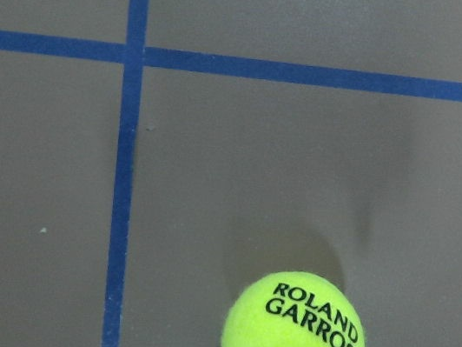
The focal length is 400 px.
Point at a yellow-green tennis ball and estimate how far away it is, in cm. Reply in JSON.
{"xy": [293, 335], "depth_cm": 16.8}
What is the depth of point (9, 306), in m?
0.23
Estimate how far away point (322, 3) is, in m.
0.21
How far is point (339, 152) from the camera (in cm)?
22.3
